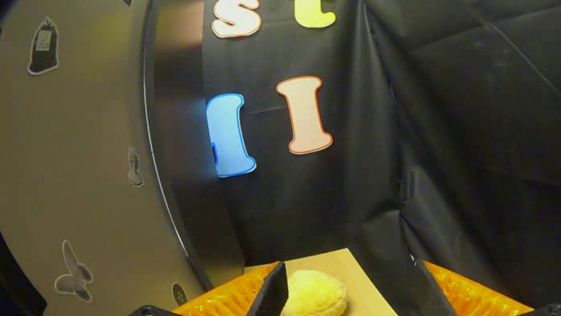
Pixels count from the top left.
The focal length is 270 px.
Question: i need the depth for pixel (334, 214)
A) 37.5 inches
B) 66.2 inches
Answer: A

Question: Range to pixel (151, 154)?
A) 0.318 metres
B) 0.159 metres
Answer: A

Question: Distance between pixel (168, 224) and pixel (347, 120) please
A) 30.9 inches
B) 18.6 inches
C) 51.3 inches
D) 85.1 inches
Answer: A

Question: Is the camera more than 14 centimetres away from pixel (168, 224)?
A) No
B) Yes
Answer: B

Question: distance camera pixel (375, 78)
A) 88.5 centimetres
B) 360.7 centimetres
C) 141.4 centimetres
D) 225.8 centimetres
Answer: A

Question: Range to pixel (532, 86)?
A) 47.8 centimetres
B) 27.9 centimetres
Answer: B

